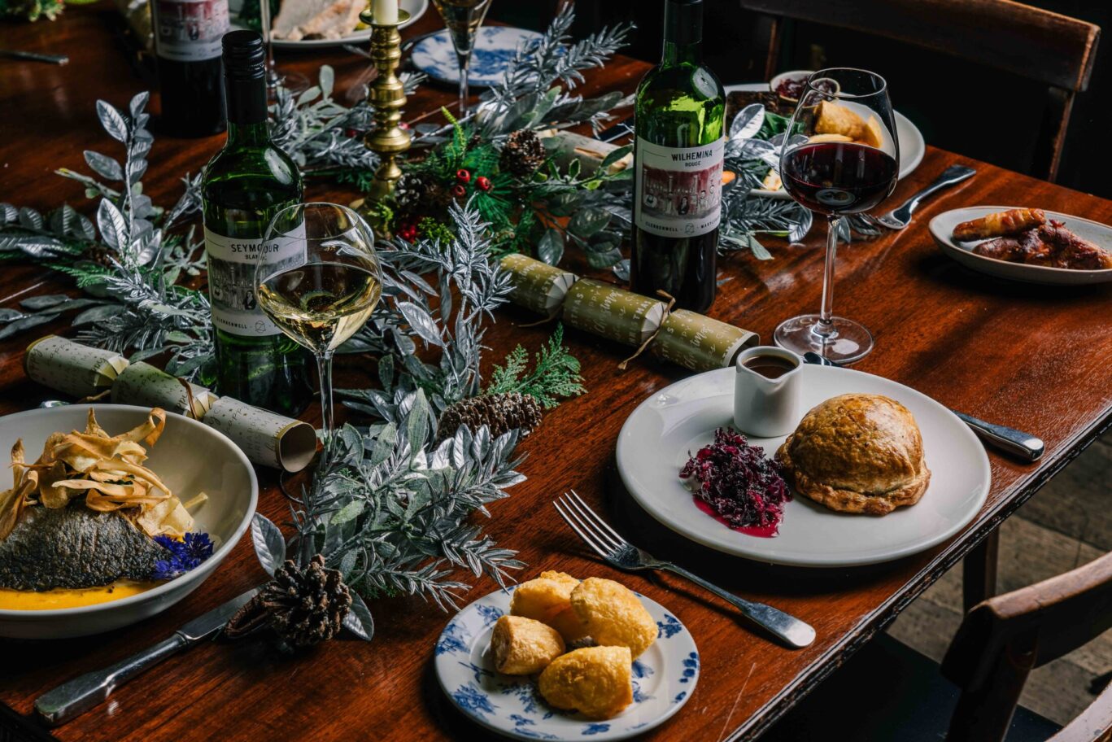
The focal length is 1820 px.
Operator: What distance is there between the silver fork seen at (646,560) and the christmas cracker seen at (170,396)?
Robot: about 1.2 feet
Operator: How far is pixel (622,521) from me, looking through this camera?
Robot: about 4.1 feet
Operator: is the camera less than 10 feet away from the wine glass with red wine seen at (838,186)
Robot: yep
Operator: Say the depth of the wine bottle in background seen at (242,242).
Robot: about 4.2 feet
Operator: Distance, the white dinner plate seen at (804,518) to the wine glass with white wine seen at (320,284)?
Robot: about 1.2 feet
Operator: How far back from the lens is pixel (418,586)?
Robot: about 3.8 feet
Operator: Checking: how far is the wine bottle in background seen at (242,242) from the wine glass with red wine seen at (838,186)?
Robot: about 1.5 feet
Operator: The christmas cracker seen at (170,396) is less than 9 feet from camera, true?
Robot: yep
